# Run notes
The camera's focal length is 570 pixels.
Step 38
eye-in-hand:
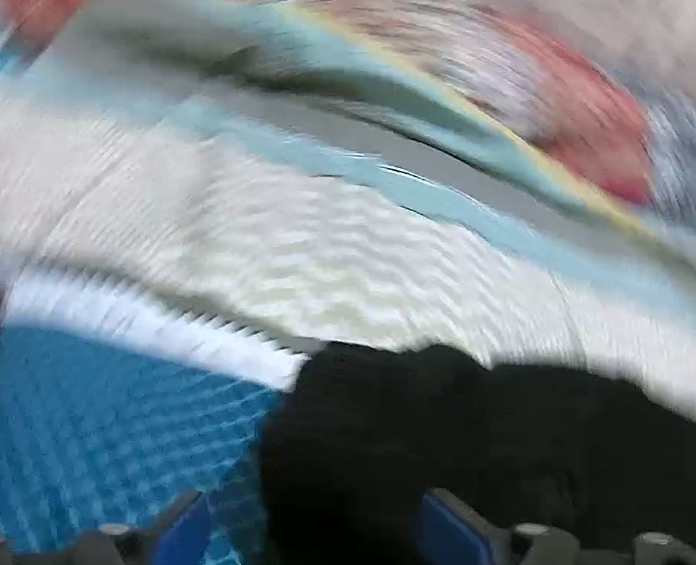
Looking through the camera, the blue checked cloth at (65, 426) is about 26.4 cm away.
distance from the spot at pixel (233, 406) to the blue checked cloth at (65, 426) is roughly 9.6 cm
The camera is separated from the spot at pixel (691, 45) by 129.1 cm.
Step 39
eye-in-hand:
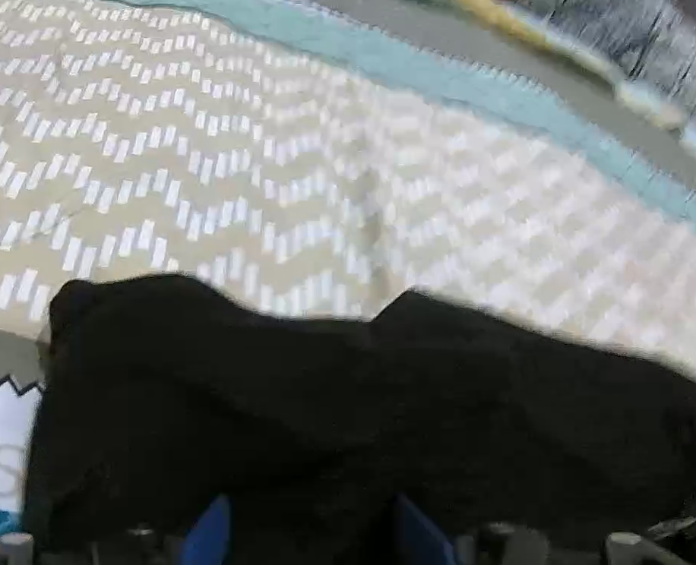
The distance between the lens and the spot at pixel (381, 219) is 29.0 cm.
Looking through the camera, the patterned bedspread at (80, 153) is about 22.9 cm away.
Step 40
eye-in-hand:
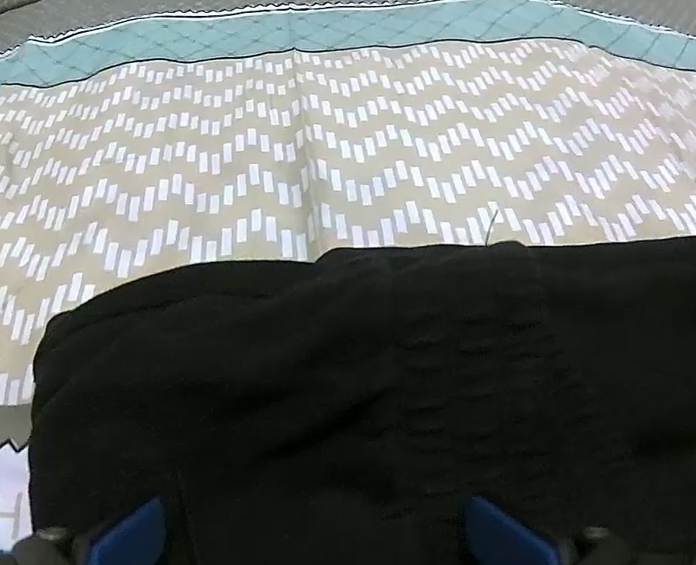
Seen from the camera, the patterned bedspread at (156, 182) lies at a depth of 27.2 cm.
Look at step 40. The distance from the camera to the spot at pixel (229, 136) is 29.9 cm.
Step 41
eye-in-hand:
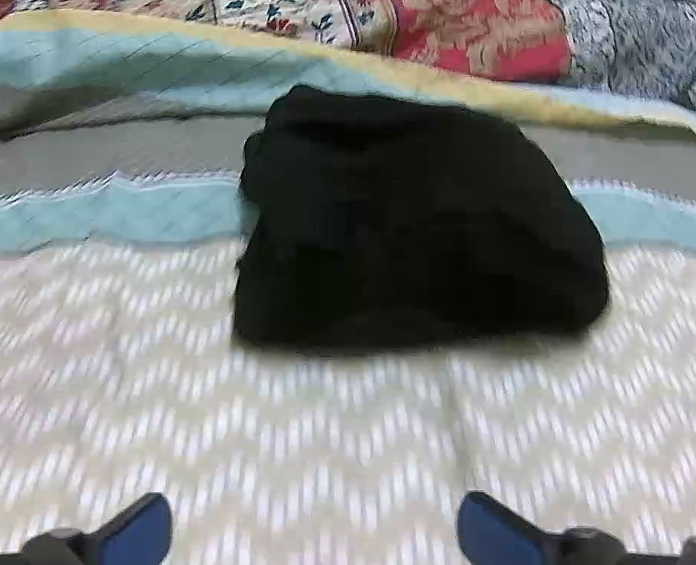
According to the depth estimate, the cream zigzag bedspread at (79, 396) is 25.6 cm from the camera.
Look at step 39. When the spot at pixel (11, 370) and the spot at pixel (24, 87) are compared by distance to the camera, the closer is the spot at pixel (11, 370).
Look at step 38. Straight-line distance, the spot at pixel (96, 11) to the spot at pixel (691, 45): 147.7 cm.
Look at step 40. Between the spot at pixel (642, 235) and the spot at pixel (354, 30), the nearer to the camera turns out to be the spot at pixel (642, 235).
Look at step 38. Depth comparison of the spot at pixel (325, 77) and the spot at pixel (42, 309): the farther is the spot at pixel (325, 77).
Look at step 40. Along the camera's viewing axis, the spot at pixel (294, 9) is 41.7 cm out.
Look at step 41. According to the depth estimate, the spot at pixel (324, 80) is 49.6 cm from the camera.
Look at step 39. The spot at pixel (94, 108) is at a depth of 25.0 cm.
